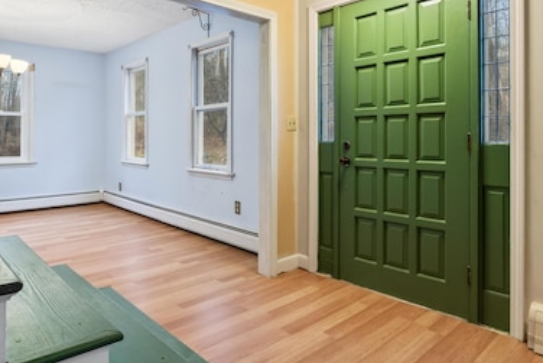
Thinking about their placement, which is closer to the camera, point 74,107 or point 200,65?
point 200,65

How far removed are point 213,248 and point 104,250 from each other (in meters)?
1.00

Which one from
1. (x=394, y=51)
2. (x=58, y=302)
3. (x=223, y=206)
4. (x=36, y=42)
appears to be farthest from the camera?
(x=36, y=42)

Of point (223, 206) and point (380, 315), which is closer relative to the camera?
point (380, 315)

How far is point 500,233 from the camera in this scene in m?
2.17

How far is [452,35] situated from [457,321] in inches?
65.1

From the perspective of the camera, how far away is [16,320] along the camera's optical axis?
1113 mm

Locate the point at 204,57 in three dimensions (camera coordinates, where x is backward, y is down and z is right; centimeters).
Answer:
(-418, -141, -76)

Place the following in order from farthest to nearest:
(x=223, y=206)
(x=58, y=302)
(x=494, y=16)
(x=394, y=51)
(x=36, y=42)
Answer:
(x=36, y=42) > (x=223, y=206) > (x=394, y=51) > (x=494, y=16) > (x=58, y=302)

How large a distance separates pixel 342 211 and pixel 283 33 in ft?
4.74

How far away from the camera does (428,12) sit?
89.4 inches

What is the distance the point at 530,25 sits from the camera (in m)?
1.94

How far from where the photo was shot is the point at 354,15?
262 cm

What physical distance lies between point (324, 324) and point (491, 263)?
99cm

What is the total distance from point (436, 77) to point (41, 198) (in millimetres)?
5414

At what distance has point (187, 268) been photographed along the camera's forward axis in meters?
3.21

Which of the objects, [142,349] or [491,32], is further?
[491,32]

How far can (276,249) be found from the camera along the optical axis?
303 centimetres

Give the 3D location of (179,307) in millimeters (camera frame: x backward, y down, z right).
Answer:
(-2489, 771, -576)

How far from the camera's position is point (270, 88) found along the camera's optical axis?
2.88 m

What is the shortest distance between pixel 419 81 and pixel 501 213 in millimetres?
882

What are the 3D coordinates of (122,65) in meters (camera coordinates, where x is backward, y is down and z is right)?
(-5.42, -1.70, -2.18)

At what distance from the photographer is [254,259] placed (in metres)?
3.47
